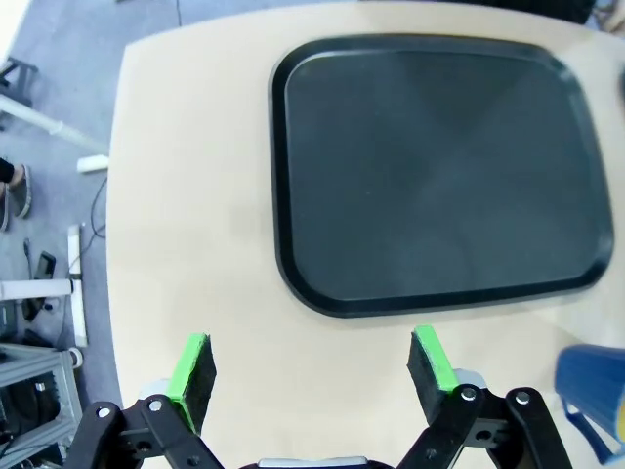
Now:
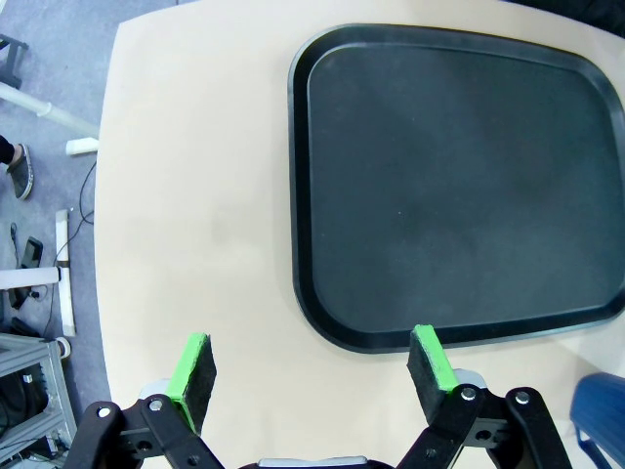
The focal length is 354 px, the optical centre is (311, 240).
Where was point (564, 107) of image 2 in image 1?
[522, 94]
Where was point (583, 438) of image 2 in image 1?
[571, 410]
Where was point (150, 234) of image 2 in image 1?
[154, 222]
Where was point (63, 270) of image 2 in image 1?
[76, 282]
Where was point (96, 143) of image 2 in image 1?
[106, 160]
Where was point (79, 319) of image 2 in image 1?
[91, 330]
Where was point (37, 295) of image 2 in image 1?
[50, 307]
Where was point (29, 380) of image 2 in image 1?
[42, 388]
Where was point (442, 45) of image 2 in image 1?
[403, 48]
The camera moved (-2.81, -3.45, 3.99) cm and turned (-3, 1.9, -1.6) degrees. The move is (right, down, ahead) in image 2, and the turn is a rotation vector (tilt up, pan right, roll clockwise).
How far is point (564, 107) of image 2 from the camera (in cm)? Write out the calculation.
Match in image 1: (522, 94)
Lens distortion: too large to triangulate
Depth ≈ 26.0 cm
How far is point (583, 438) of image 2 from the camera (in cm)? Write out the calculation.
Match in image 1: (571, 410)
Lens distortion: too large to triangulate
Depth ≈ 24.4 cm
